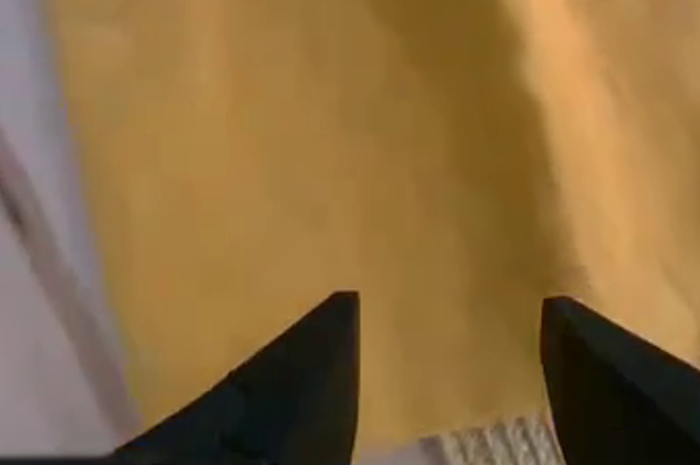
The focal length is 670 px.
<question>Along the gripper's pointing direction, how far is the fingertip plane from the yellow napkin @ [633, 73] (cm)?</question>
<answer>Looking down the gripper's axis, the fingertips are behind the yellow napkin @ [633, 73] by 7.0cm.</answer>
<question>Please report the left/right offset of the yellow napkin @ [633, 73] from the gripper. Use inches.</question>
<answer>The lateral shift required before the jaws line up with the yellow napkin @ [633, 73] is 1.9in right.</answer>
